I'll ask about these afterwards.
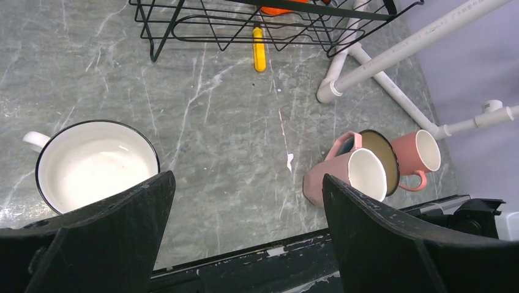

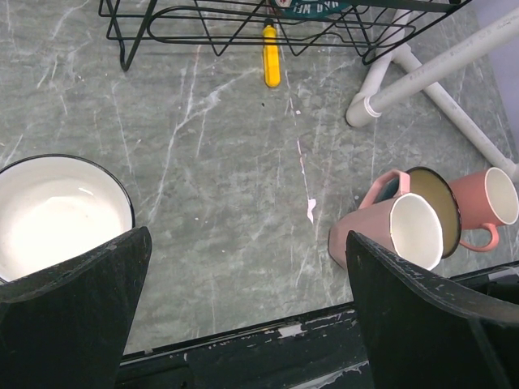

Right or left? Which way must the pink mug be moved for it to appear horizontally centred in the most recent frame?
left

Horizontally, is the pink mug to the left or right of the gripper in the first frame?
right

